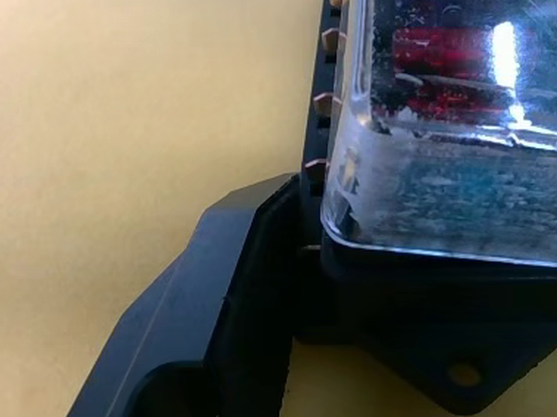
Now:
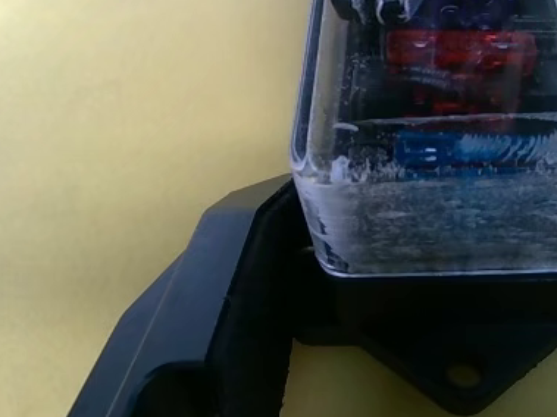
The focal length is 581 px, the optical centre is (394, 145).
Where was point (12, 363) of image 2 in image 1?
[10, 357]
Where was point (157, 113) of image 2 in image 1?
[161, 112]
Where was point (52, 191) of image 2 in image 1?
[54, 186]
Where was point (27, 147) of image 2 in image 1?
[30, 142]
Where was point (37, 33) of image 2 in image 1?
[42, 28]
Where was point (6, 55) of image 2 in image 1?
[11, 49]
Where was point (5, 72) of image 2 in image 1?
[9, 67]
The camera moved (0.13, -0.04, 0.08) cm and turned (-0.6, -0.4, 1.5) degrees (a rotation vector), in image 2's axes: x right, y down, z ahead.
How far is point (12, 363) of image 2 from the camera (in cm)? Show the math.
In image 1: (10, 357)
Lens distortion: small
Corrected for the turn = (10, 357) rotated by (0.6, 0.4, -1.5) degrees = (23, 359)
Parallax in x = 23 - 12 = 11 px
Pixels from centre = 23 - 394 = -371 px
Depth = (focal length * move right - pixels from centre * move ahead) / parallax = (581 * 0.13 - (-371) * 0.08) / 11 = (75.53 - (-29.68)) / 11 = 105.21 / 11 = 9.6 cm
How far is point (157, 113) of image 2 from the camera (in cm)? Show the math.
In image 1: (161, 112)
Lens distortion: small
Corrected for the turn = (161, 112) rotated by (0.6, 0.4, -1.5) degrees = (165, 112)
Parallax in x = 165 - 157 = 8 px, too small to triangulate
Depth by eye ≈ 12.9 cm
